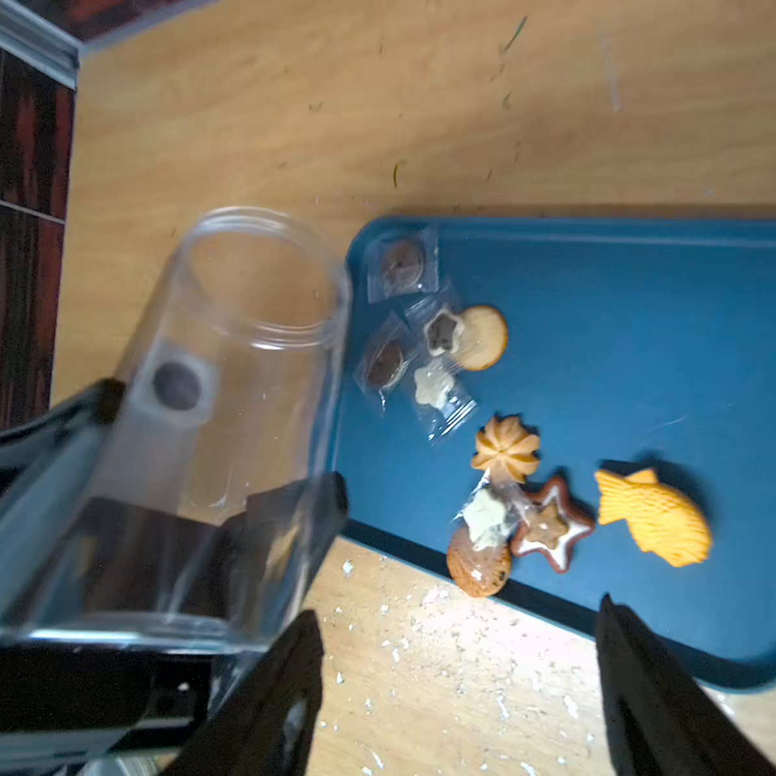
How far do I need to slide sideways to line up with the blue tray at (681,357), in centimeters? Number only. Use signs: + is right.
12.3
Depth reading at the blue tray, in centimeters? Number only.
23.9
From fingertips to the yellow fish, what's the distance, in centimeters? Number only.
16.8
